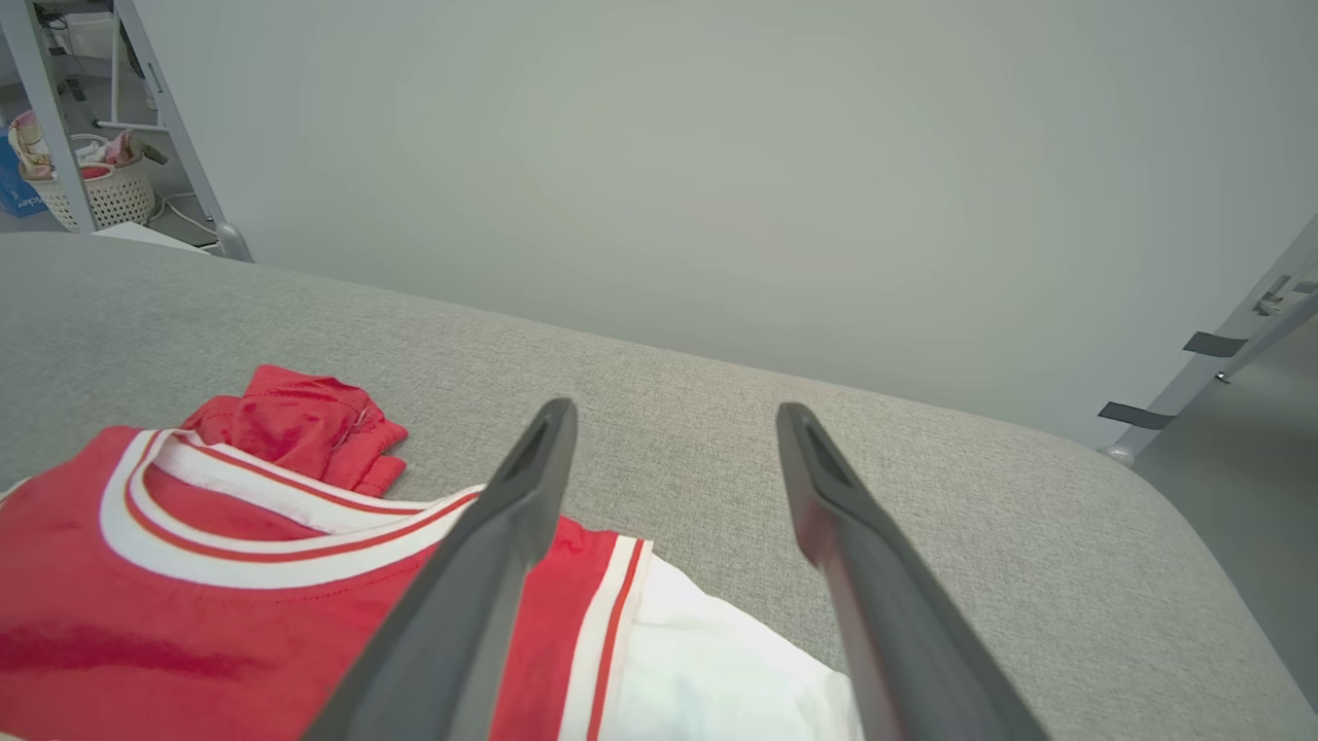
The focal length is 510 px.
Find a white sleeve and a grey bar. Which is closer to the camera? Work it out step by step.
White sleeve: pixel (721, 682), depth ≈ 19.1 cm
Grey bar: pixel (1118, 413), depth ≈ 49.3 cm
Depths: 19.1 < 49.3
Closer: white sleeve
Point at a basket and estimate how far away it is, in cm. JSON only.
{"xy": [120, 193], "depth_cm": 115.4}
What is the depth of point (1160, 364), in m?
0.452
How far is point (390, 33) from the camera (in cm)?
48.2
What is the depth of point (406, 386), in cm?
31.0
